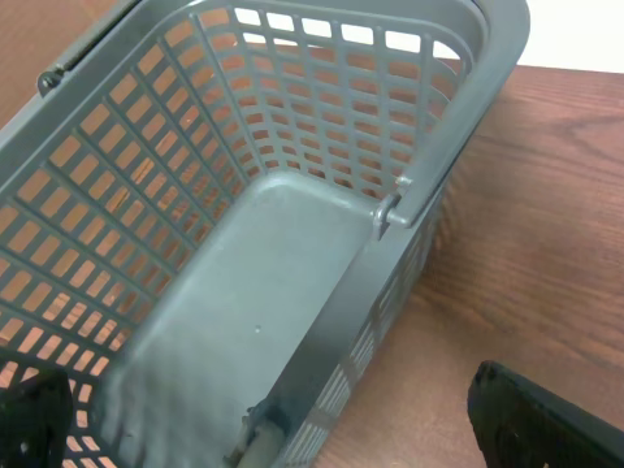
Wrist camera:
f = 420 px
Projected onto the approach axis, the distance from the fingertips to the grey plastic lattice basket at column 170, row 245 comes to 0.331 meters.
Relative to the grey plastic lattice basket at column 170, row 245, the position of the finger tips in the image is lower.
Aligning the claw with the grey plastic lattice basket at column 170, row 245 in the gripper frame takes 0.105 meters left and 0.138 meters down.
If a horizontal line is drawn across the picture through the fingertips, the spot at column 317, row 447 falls below it.
